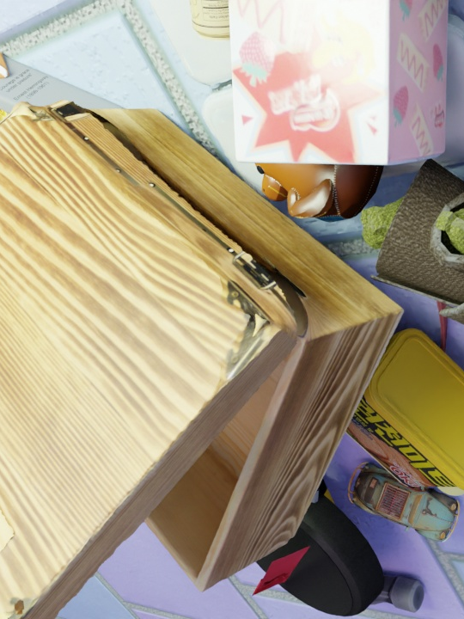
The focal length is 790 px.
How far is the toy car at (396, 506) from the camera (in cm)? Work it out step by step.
Edges: (350, 477), (456, 524)
Real span ≈ 11.2 cm
Span in the image = √((456 − 350)² + (524 − 477)²) = 116 px
Distance from the camera = focal length × real span ÷ span in the image = 790 × 11.2 ÷ 116 = 76.3 cm
